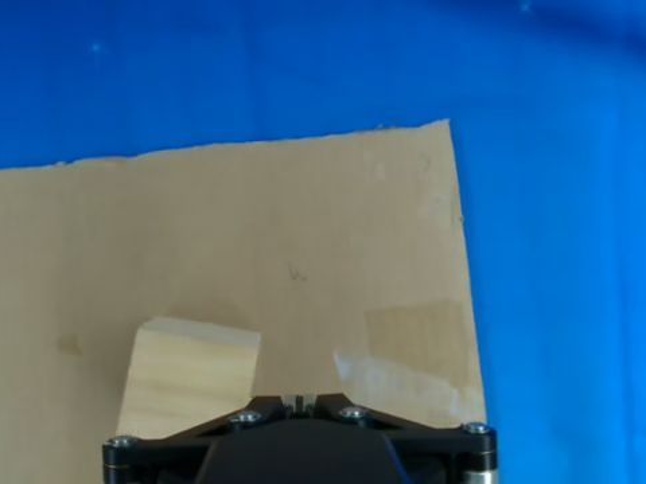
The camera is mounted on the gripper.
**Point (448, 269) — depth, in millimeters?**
Close to 371 millimeters.

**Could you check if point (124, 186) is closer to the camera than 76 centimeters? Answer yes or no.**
yes

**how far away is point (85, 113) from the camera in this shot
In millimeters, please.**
About 357 millimeters from the camera.

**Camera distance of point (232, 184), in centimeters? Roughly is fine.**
Close to 36 centimeters.

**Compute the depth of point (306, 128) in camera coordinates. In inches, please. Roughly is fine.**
Maybe 14 inches.

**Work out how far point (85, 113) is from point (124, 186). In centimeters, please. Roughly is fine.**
Looks like 5 centimeters.

